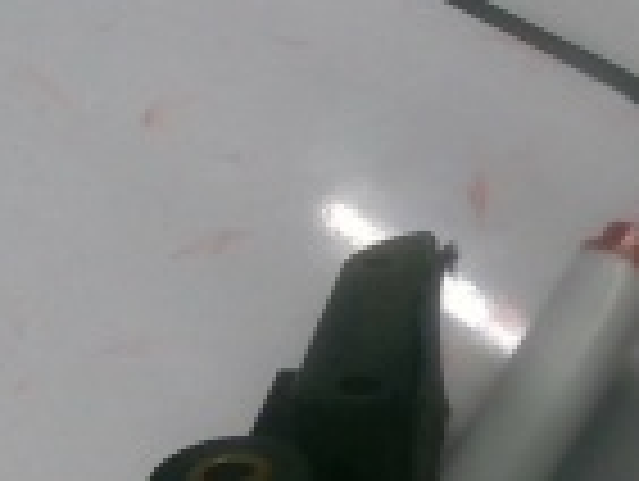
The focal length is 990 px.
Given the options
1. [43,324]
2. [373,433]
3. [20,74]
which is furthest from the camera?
[20,74]

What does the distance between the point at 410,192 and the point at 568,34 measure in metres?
0.04

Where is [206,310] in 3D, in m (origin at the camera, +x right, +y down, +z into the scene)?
(-0.013, 0.009, 0.126)

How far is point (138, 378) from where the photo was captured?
4.81 inches

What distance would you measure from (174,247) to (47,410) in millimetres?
25

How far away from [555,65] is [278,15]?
0.04 metres

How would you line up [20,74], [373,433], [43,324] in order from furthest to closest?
[20,74], [43,324], [373,433]

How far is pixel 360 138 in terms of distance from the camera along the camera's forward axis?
137 millimetres

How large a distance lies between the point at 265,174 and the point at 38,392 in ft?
0.13

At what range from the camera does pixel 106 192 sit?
14.0 cm

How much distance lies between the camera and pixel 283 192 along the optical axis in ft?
0.44

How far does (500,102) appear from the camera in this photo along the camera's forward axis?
13.7 centimetres

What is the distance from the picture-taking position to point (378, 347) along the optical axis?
0.08 m

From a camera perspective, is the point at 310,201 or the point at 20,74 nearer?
the point at 310,201

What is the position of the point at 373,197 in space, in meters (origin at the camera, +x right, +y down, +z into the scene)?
(0.008, -0.006, 0.131)

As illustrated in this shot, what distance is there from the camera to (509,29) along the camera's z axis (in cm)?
14.4

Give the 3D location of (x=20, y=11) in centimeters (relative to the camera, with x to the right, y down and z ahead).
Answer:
(-4.5, -3.5, 16.4)

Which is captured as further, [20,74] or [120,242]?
[20,74]

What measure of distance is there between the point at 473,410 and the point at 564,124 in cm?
4.4

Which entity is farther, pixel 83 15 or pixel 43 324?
pixel 83 15

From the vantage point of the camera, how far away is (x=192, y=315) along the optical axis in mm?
126

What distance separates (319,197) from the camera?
13.3 centimetres

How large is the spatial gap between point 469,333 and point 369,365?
0.04 metres
